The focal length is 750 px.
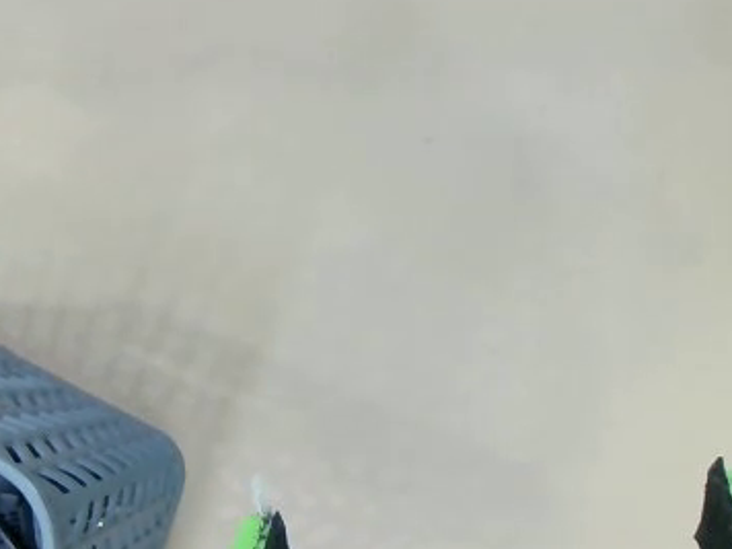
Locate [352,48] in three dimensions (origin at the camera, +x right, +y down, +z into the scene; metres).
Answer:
(-0.006, -0.099, 0.317)

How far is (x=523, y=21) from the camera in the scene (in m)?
0.307

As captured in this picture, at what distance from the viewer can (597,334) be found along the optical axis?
293 millimetres

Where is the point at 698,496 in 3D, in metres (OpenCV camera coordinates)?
(0.140, 0.091, 0.281)

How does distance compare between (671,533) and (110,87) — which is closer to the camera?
(671,533)

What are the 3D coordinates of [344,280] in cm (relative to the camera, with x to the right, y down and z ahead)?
(-0.9, 0.2, 31.0)

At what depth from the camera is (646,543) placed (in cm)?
28.3

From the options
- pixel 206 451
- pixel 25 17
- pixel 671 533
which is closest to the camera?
pixel 671 533

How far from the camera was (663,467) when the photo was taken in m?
0.285

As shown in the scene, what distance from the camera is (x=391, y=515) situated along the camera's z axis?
0.300 meters

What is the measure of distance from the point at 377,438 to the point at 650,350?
0.119 meters

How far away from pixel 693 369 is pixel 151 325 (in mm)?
235

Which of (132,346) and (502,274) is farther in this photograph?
(132,346)

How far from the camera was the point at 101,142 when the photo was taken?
333mm

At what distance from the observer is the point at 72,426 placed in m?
0.268

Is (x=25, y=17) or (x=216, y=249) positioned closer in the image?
(x=216, y=249)

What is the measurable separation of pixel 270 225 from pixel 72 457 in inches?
5.09

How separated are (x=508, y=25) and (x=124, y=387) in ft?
0.764

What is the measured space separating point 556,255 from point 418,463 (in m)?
0.103

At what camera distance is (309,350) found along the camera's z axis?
310mm

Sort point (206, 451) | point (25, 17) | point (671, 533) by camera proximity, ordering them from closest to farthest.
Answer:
point (671, 533)
point (206, 451)
point (25, 17)

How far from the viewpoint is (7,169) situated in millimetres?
341

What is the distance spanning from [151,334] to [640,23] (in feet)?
0.838
